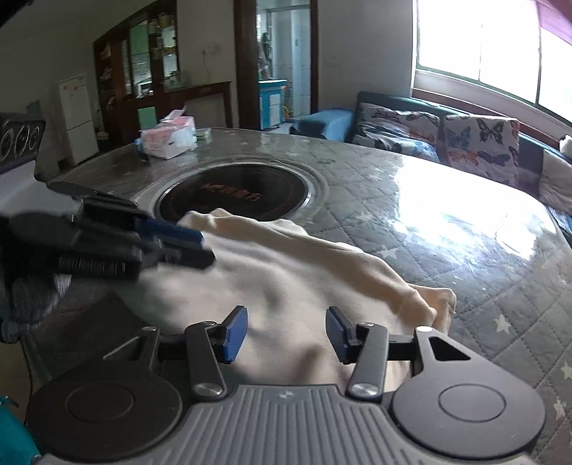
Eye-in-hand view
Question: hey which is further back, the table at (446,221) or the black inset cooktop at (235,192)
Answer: The black inset cooktop.

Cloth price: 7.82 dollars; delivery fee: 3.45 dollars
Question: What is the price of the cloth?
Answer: 7.82 dollars

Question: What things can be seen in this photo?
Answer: There is a beige cloth, a dark speckled table with a round black inset, a pink and white pack, a blue sofa with cushions, a wooden cabinet, and black gripper parts.

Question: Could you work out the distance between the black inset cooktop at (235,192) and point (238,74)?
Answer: 2.36m.

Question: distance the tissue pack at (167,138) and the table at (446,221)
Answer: 0.56m.

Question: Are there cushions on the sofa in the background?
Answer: Yes, there are patterned cushions on the sofa.

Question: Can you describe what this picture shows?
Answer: A gripper with blue-tipped jaws is over a crumpled beige cloth on a dark speckled table with a round black inset, with a sofa, cushions and windows in the background.

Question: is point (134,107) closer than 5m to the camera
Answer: Yep.

